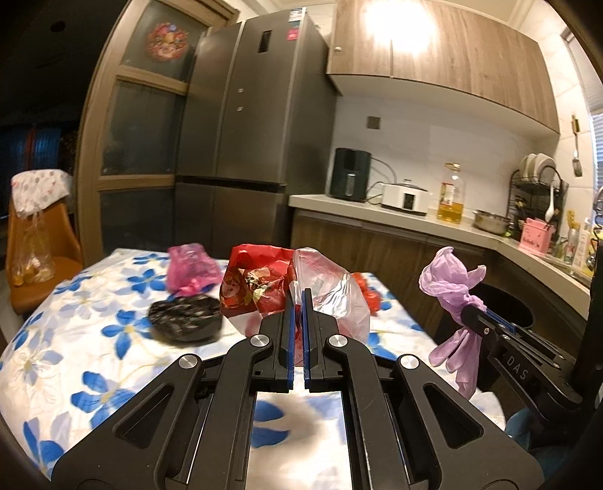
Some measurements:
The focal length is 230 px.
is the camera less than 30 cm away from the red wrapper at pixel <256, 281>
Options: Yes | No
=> Yes
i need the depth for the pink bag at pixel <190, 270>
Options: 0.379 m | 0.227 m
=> 0.379 m
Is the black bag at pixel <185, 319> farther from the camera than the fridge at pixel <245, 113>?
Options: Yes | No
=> No
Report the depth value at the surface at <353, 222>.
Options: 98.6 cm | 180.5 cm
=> 98.6 cm
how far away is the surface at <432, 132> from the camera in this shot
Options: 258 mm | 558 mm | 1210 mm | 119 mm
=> 1210 mm
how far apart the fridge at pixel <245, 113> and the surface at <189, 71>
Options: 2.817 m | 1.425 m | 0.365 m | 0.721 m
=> 0.721 m
